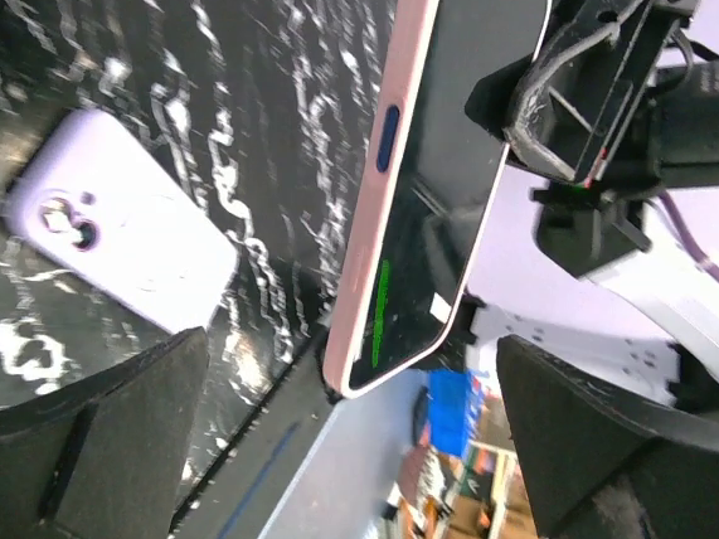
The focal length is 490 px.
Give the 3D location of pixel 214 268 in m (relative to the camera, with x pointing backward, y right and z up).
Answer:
(-0.340, -0.100, 0.000)

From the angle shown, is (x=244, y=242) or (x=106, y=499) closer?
(x=106, y=499)

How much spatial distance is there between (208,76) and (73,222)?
13.9 centimetres

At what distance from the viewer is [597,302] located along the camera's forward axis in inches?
31.65

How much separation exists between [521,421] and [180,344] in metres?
0.090

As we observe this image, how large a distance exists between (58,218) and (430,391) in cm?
92.6

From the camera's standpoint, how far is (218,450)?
39.5cm

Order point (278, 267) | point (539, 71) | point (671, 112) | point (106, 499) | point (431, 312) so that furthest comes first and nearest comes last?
point (278, 267) → point (671, 112) → point (431, 312) → point (539, 71) → point (106, 499)

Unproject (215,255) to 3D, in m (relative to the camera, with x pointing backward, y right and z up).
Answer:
(-0.339, -0.099, 0.010)

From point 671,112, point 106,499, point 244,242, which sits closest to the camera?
point 106,499

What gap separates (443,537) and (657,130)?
4.096 metres

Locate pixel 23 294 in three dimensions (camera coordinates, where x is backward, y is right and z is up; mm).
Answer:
(-231, -160, -12)

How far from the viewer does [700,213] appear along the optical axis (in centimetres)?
67.2

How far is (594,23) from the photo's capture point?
19.8cm

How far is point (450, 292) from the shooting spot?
20.7 centimetres

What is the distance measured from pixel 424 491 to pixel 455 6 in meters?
0.896

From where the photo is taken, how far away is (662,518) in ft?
0.226

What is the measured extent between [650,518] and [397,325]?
11.5cm

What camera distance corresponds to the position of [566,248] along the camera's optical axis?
344 millimetres

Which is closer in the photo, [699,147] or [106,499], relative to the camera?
[106,499]

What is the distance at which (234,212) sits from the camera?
36.8 cm

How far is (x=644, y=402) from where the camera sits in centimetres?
9.1

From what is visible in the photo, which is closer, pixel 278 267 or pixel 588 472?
pixel 588 472
